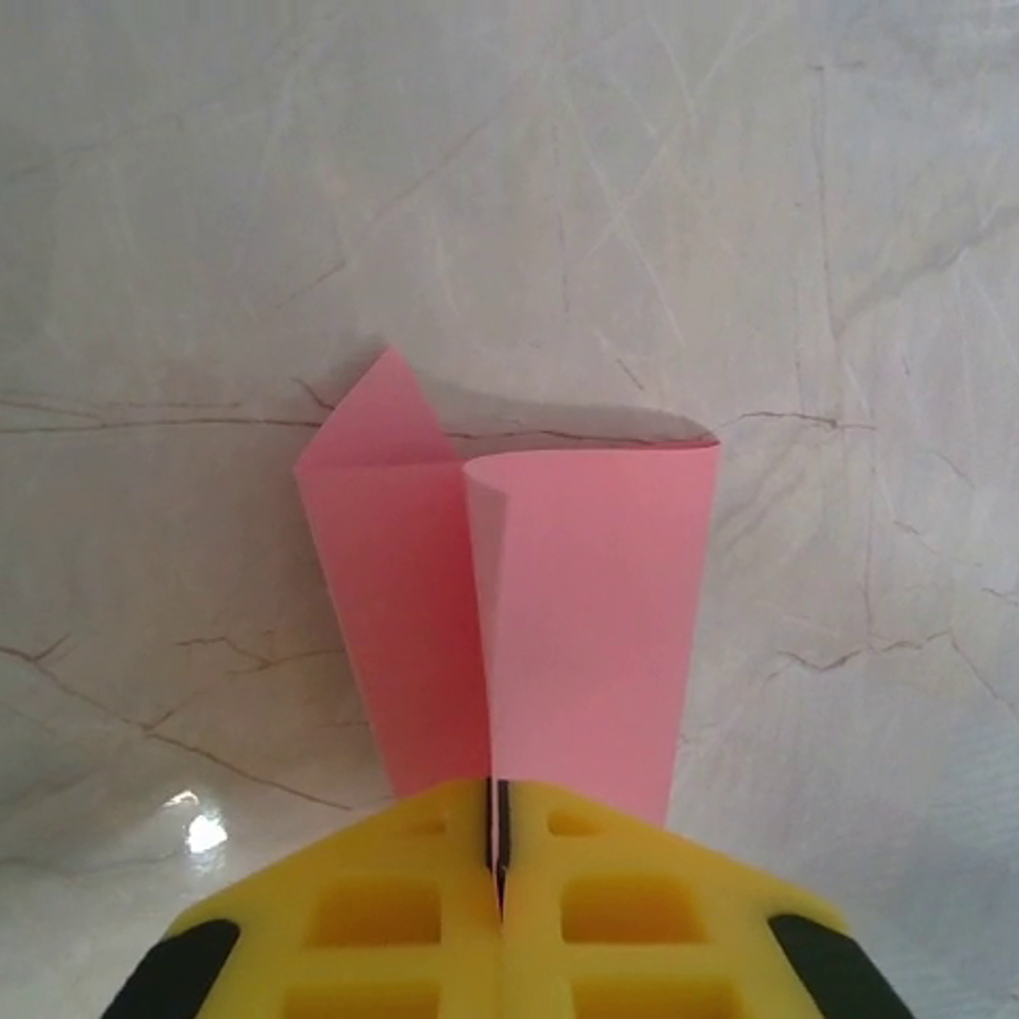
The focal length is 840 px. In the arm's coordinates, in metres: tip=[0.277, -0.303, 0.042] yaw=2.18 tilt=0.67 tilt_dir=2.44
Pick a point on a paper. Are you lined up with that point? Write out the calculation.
Paper: pixel (516, 589)
Going straight down, the gripper lands at: (395, 740)
Error right in the picture ~ 0.020 m
Error up in the picture ~ 0.016 m
Picture right, in the arm's axes = (cos(yaw), sin(yaw)) = (cos(2.18), sin(2.18)) = (-0.572, 0.820)
Picture up, in the arm's axes = (-sin(yaw), cos(yaw)) = (-0.820, -0.572)
Move = error right * picture right + error up * picture up = 0.020 * (-0.572, 0.820) + 0.016 * (-0.820, -0.572) = (-0.025, 0.007) m
Goal = tip + move = (0.277, -0.303) + (-0.025, 0.007) = (0.252, -0.296) m
Length of the move = sqrt((-0.025)**2 + 0.007**2) = 0.026 m
Lined up (within 0.02 m)? 0.026 >= 0.02, so no
